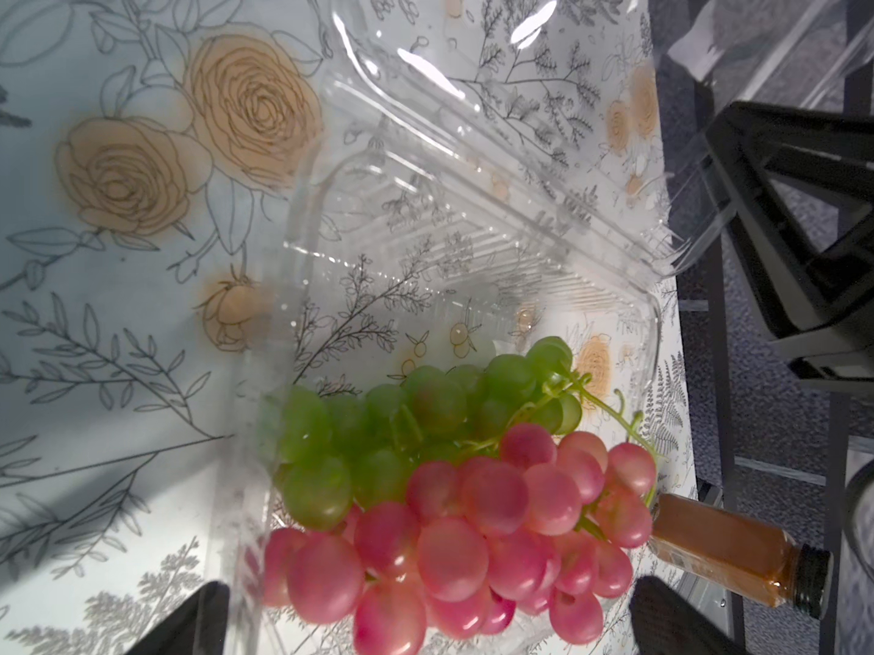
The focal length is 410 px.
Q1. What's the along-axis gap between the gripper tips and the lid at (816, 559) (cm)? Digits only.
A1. 12.1

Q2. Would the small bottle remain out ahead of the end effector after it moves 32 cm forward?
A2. no

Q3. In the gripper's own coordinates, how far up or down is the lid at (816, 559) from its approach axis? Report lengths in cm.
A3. 13.8 down

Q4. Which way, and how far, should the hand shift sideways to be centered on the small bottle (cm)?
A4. 21.4 to the right

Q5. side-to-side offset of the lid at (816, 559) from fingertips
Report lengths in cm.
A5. 25.3 to the right

